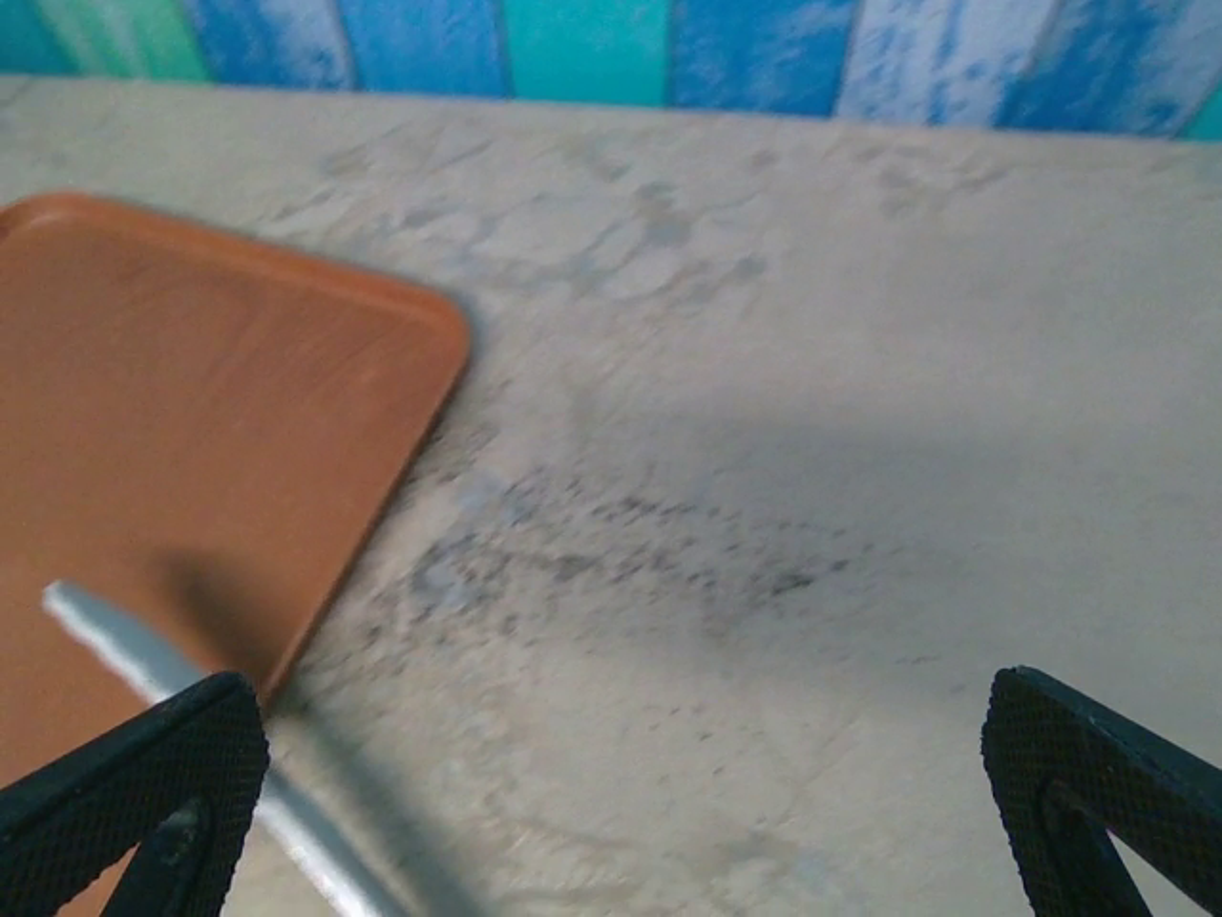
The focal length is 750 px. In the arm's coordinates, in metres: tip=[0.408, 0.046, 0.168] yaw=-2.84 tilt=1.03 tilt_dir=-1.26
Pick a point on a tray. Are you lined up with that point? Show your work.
Tray: pixel (191, 421)
Where the gripper would land if lowered straight down: (632, 825)
Gap right in the picture ≈ -0.187 m
Gap up in the picture ≈ 0.153 m
Picture right, in the arm's axes = (cos(yaw), sin(yaw)) = (cos(-2.84), sin(-2.84)) = (-0.955, -0.297)
Picture up, in the arm's axes = (-sin(yaw), cos(yaw)) = (0.297, -0.955)
Move = gap right × picture right + gap up × picture up = -0.187 × (-0.955, -0.297) + 0.153 × (0.297, -0.955) = (0.224, -0.091) m
Target = tip + move = (0.408, 0.046) + (0.224, -0.091) = (0.632, -0.045) m
Length of the move = √(0.224² + (-0.091)²) = 0.242 m
Lined up (within 0.02 m)? 0.242 ≥ 0.02, so no
